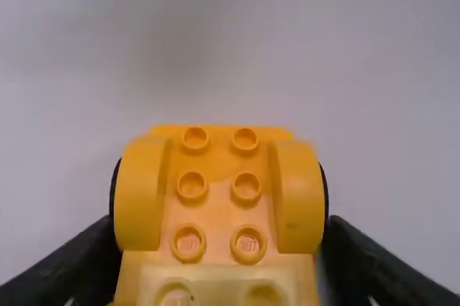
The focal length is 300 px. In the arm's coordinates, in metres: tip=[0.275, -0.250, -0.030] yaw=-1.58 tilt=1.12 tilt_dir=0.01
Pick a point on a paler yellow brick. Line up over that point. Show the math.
Paler yellow brick: pixel (217, 283)
Going straight down, the gripper lands at: (220, 232)
Gap right in the image ~ 0.000 m
Gap up in the image ~ -0.017 m
Image right, in the arm's axes = (cos(yaw), sin(yaw)) = (cos(-1.58), sin(-1.58)) = (-0.009, -1.000)
Image up, in the arm's axes = (-sin(yaw), cos(yaw)) = (1.000, -0.009)
Move = gap right * image right + gap up * image up = 0.000 * (-0.009, -1.000) + (-0.017) * (1.000, -0.009) = (-0.017, 0.000) m
New position = tip + move = (0.275, -0.250) + (-0.017, 0.000) = (0.258, -0.250) m
Length of the move = sqrt((-0.017)**2 + 0.000**2) = 0.017 m
Already lined up (within 0.02 m)? 0.017 < 0.02, so yes
